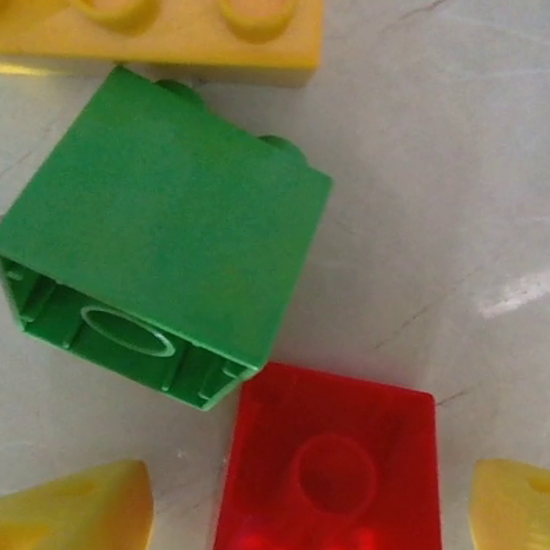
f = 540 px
Prompt: If this photo were mirrored side-to-side, on which side of centre would the green brick @ [162, 241] be: left or right?
a. left
b. right
Response: b. right

Prompt: If the image were rotated 180 degrees, which side of the green brick @ [162, 241] would the red brick @ [328, 496] be on, right or left?
a. right
b. left
Response: b. left

